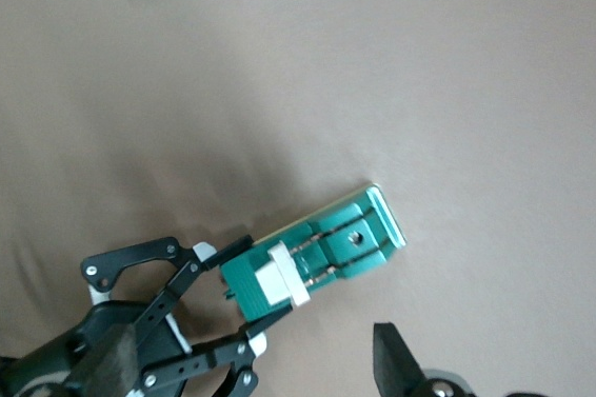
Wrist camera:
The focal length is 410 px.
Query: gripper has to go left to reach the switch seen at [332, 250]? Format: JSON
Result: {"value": false}
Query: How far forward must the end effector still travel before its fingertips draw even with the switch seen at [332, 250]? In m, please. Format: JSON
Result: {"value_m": 0.087}
